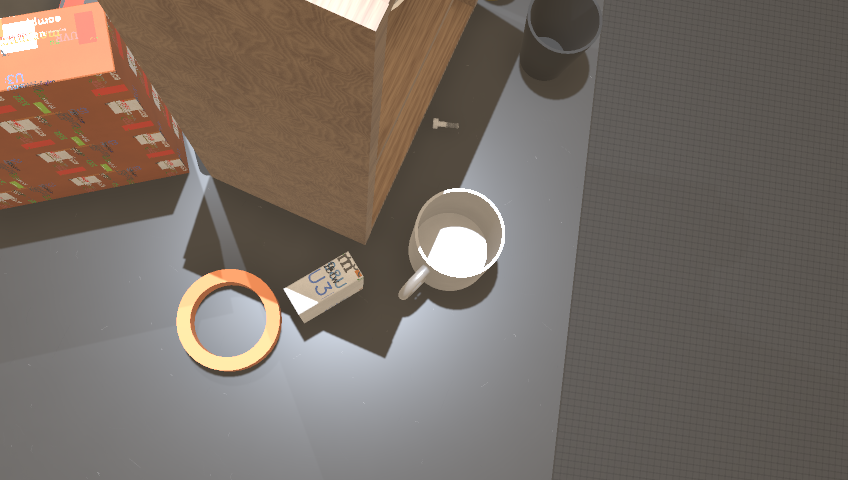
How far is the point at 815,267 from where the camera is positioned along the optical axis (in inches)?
70.83

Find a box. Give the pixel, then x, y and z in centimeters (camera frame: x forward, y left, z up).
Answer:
[325, 287], at (79.3, 9.3, -4.5)

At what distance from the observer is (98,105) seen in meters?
0.672

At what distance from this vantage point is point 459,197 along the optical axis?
83.5cm

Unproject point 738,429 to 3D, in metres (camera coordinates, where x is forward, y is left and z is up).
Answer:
(1.720, -0.646, -0.389)

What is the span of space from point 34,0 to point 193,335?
15.02 inches

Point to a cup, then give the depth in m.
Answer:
(558, 33), 0.937 m

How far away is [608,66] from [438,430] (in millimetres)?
1210

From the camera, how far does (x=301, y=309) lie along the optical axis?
787 mm

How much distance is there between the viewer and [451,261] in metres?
0.894

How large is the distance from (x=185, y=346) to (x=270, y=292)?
99 millimetres

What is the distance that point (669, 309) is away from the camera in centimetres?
175.6

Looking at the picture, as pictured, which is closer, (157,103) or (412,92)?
(157,103)

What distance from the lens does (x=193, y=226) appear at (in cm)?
88.3

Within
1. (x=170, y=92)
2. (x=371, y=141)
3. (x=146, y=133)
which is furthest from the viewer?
(x=146, y=133)

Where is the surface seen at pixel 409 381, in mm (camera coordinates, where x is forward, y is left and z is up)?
(870, 15, -147)

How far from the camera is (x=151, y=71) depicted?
23.62 inches

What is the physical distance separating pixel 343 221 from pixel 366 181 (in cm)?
18.9

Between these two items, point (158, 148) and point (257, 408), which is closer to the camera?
point (158, 148)
